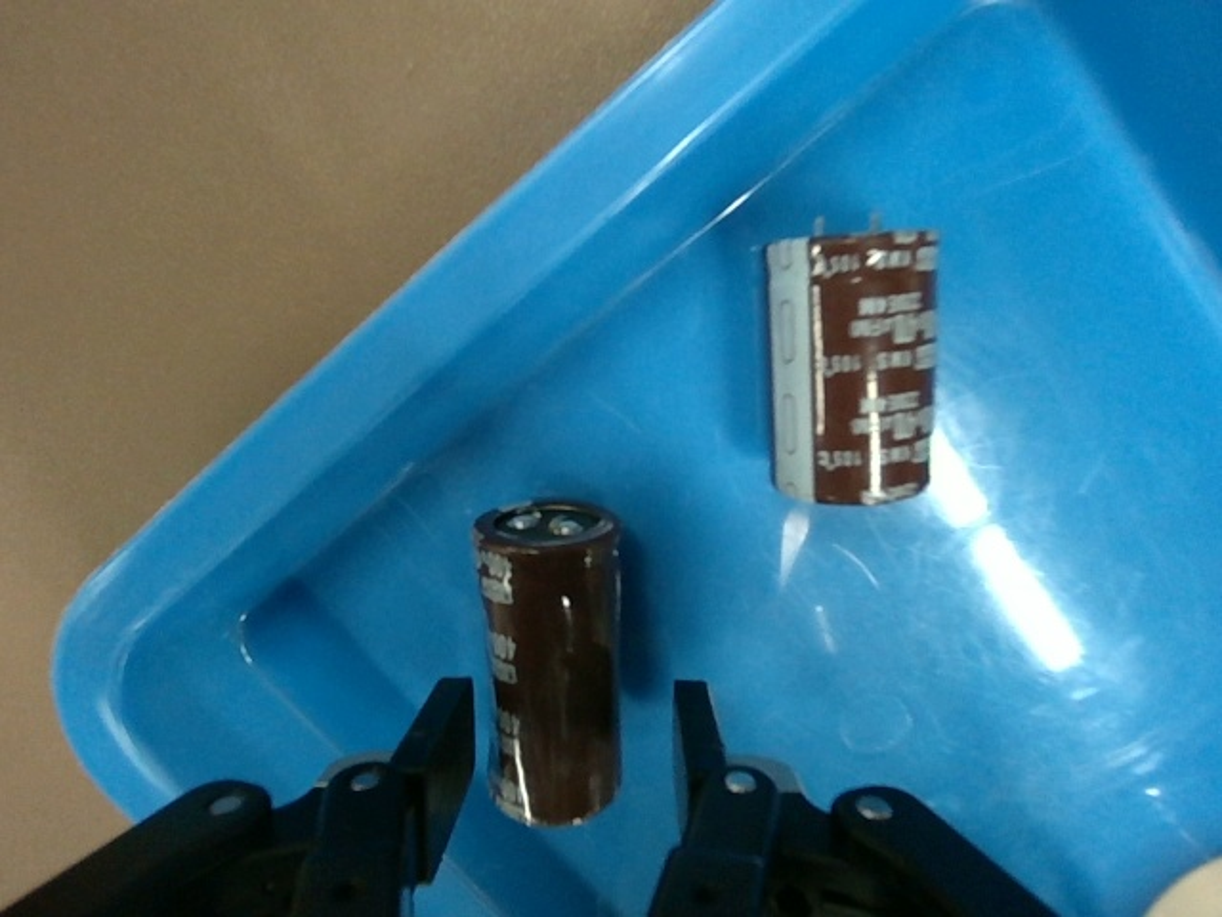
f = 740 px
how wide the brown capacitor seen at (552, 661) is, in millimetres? Around 25 millimetres across.
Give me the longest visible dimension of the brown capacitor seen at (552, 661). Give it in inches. Approximately 2.5 inches.
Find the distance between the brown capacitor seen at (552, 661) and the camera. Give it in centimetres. Maybe 13.8 centimetres.
